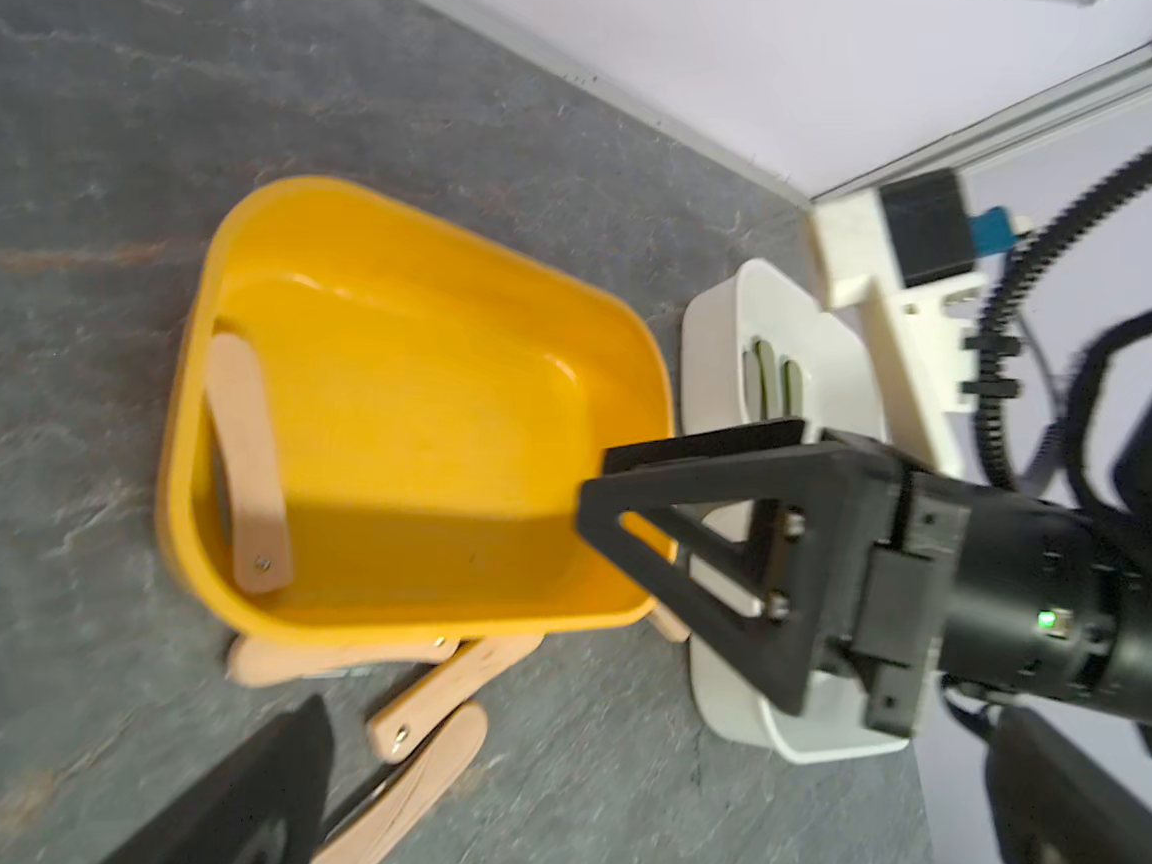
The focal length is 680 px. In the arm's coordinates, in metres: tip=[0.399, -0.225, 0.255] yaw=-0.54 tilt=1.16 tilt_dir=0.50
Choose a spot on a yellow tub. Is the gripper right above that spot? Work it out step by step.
Yellow tub: at (459, 374)
Spot straight below the gripper: (130, 727)
Offset right in the image ≈ 0.107 m
Offset up in the image ≈ 0.161 m
Image right, in the arm's axes = (cos(yaw), sin(yaw)) = (cos(-0.54), sin(-0.54)) = (0.858, -0.514)
Image up, in the arm's axes = (-sin(yaw), cos(yaw)) = (0.514, 0.858)
Move = offset right × image right + offset up × image up = 0.107 × (0.858, -0.514) + 0.161 × (0.514, 0.858) = (0.175, 0.083) m
New position = tip + move = (0.399, -0.225) + (0.175, 0.083) = (0.574, -0.142) m
Distance to move = √(0.175² + 0.083²) = 0.194 m
Lined up (within 0.02 m)? 0.194 ≥ 0.02, so no
